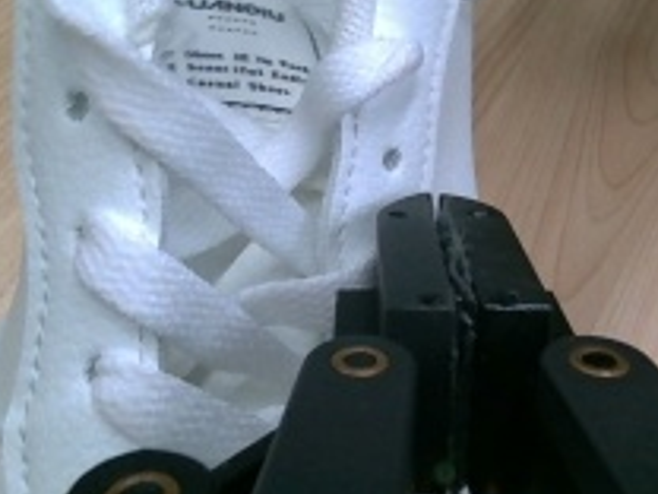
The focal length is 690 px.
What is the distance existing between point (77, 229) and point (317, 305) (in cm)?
3.4

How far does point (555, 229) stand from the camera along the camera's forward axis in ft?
0.651

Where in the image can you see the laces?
[219,201]

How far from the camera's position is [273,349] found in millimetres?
100

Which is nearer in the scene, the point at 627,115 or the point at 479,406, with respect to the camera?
the point at 479,406

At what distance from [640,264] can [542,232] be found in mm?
33

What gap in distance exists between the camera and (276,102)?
0.333ft

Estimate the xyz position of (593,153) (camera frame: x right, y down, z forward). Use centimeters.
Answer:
(8.4, -3.0, 21.3)

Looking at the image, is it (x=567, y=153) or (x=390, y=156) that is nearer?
(x=390, y=156)

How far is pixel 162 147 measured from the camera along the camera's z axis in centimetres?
8.9

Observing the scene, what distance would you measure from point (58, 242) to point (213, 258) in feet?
0.071

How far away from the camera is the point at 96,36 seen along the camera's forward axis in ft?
0.279

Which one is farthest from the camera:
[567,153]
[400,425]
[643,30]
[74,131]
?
[643,30]

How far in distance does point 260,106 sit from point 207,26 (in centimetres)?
1.5

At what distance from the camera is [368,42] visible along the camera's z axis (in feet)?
0.314

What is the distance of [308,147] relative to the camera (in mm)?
97

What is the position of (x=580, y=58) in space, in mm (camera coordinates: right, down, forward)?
(85, -64, 227)

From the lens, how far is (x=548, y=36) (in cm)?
22.8
